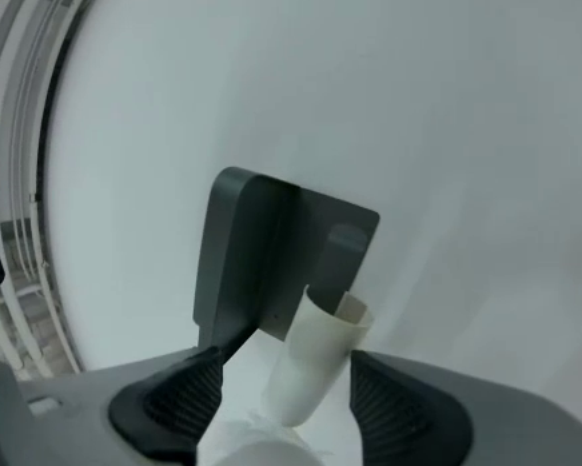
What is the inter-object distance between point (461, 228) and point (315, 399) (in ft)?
0.577

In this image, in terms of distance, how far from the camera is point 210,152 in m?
0.219

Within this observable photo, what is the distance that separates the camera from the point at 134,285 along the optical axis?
12.61 inches

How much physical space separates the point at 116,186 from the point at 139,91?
179mm

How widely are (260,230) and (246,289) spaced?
0.173ft

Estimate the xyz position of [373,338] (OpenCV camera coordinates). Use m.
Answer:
(0.084, 0.105, 0.179)

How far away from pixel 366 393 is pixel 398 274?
11.9cm

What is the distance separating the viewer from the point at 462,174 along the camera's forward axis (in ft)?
0.455

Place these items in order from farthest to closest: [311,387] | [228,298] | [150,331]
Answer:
[150,331] → [228,298] → [311,387]

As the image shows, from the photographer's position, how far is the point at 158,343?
1.053 ft

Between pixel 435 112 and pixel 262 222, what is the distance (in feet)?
0.568

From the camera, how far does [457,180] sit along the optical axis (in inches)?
5.54

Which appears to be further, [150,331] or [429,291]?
[150,331]

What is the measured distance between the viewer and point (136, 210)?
11.31 inches

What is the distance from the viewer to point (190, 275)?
0.836ft

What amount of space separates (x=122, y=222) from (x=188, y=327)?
23.6cm

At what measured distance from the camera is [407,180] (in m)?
0.155

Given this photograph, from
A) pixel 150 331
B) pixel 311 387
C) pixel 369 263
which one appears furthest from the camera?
pixel 150 331

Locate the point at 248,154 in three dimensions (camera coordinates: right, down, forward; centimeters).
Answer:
(-4.3, -8.2, 20.1)

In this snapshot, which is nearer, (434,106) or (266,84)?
(434,106)

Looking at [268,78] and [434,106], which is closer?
[434,106]

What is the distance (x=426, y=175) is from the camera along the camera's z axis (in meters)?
0.149

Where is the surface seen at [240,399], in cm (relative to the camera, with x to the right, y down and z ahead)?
(-8.0, 27.1, 26.0)
